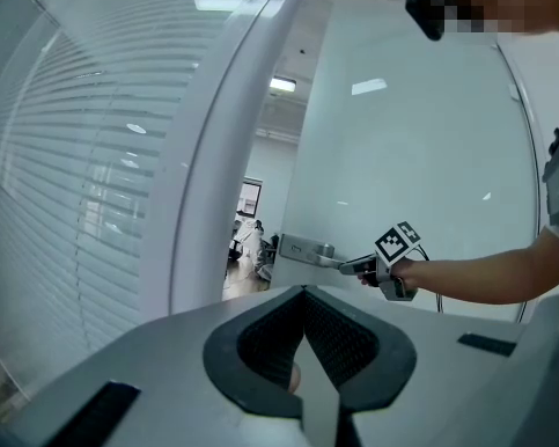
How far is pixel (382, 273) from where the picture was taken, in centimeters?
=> approximately 33.6 cm
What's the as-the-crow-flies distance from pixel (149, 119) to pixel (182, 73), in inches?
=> approximately 3.2 in
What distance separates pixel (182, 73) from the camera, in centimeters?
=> approximately 18.5 cm
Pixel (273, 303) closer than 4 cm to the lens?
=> no
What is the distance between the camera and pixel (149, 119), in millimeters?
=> approximately 195 mm
